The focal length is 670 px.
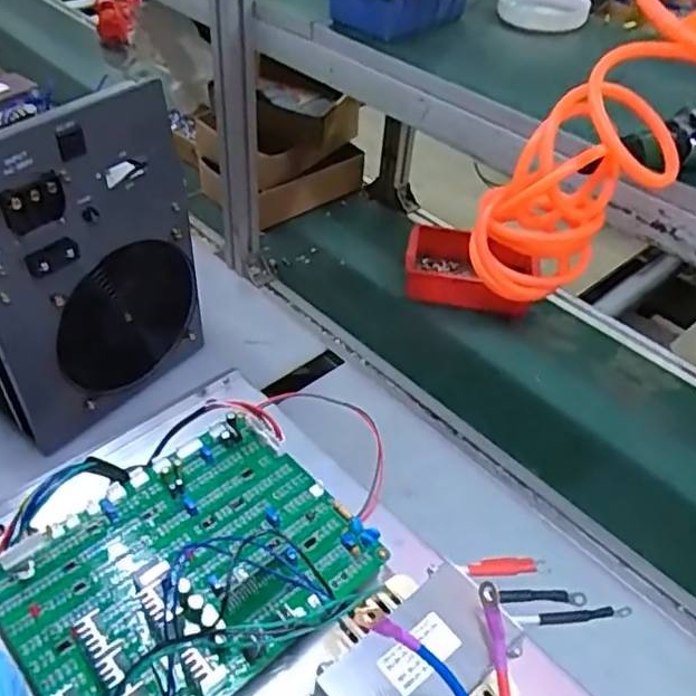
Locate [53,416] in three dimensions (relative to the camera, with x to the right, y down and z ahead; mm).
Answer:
(-340, 79, 759)

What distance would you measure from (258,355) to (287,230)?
0.283 metres

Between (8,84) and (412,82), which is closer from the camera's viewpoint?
(412,82)

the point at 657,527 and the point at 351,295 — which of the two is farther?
the point at 351,295

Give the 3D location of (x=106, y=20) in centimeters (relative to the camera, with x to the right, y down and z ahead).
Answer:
(-51.5, -69.7, 142.6)

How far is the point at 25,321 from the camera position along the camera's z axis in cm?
66.2

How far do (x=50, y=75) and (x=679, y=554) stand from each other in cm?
152.0

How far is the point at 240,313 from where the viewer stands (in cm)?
94.8

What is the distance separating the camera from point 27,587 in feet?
1.324

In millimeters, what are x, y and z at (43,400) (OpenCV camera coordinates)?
(-342, 59, 739)

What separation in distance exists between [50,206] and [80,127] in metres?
0.077

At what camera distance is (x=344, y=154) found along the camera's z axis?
117.7cm

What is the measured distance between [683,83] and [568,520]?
470 millimetres

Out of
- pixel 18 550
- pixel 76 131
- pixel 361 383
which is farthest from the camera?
pixel 361 383

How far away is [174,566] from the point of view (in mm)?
420

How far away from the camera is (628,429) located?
89.1 cm

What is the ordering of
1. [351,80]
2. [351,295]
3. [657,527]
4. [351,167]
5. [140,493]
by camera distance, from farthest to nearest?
[351,167] > [351,295] > [657,527] > [351,80] > [140,493]

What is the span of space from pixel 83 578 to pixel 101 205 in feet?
1.281

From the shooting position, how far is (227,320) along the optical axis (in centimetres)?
93.4

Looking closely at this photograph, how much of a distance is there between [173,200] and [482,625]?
1.868 ft

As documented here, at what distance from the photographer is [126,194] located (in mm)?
687

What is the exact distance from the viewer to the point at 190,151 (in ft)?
3.951

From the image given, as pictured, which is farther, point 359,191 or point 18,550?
point 359,191
